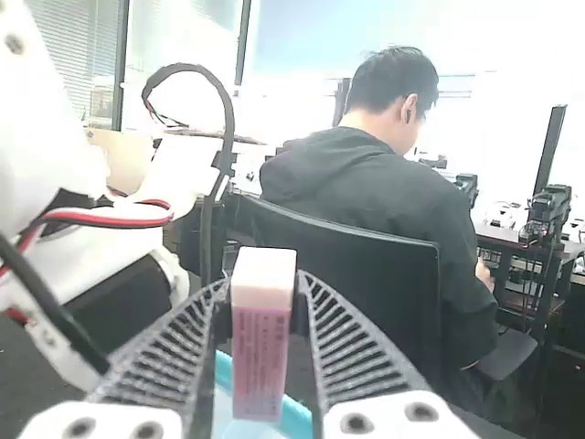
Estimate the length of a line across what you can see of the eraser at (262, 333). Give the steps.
Real span: about 1.7 cm
Opposite edges: (232, 331), (288, 336)
Span in the image = sqrt((288 - 232)^2 + (336 - 331)^2) = 56 px
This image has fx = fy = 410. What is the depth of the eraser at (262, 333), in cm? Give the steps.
Distance = focal length * real span / span in the image = 410 * 1.7 / 56 = 12.4 cm
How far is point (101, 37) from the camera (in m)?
2.88
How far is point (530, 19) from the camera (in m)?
2.12
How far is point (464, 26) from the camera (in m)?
2.35
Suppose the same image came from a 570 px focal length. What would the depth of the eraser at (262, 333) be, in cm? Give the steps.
Distance = focal length * real span / span in the image = 570 * 1.7 / 56 = 17.3 cm
